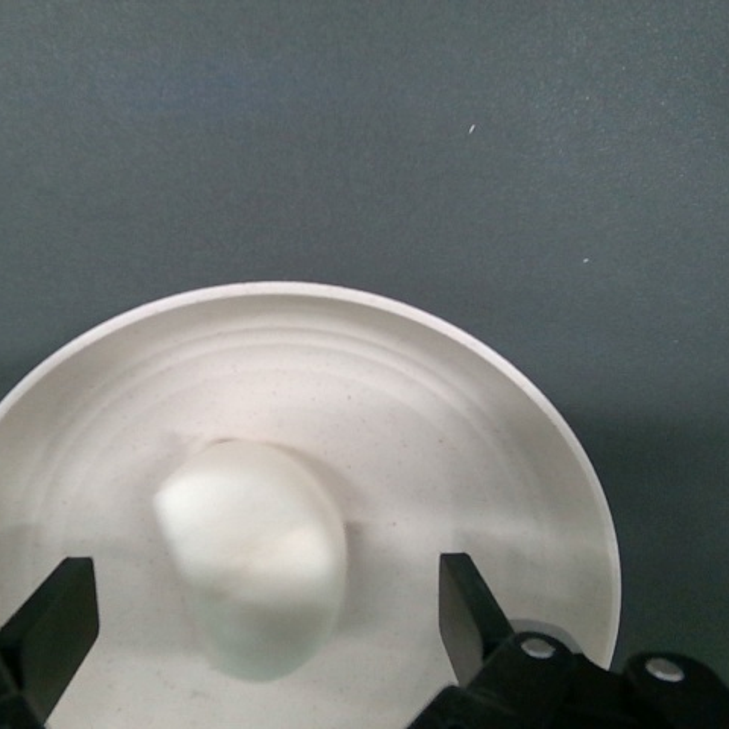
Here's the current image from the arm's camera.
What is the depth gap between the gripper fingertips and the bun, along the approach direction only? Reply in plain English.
I'd say 0.019 metres.

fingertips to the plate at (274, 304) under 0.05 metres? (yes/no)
No

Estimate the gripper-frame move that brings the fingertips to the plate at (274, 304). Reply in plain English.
Shift 0.001 metres to the right, 0.080 metres up and 0.006 metres forward.

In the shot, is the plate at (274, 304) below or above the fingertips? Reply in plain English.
In the shot, the plate at (274, 304) is above the fingertips.

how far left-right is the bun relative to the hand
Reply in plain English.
Around 0.005 metres to the left.

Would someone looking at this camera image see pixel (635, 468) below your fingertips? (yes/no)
No.

